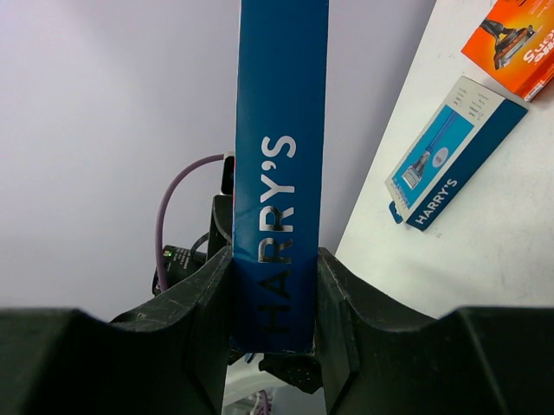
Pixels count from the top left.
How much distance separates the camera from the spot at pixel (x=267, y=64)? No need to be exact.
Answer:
13 centimetres
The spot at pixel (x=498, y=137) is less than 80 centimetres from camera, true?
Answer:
Yes
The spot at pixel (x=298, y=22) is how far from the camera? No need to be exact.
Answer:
13 centimetres
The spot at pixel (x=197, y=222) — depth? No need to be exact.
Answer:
75 centimetres
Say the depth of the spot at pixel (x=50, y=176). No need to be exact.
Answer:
71 centimetres
